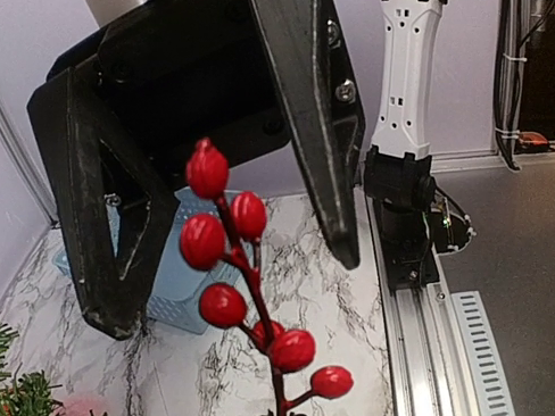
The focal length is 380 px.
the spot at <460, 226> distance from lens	53.5 cm
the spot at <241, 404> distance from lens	38.7 cm
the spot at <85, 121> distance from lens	10.0 cm
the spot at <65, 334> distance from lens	51.8 cm
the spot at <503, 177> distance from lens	60.1 cm
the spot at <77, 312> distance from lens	55.2 cm
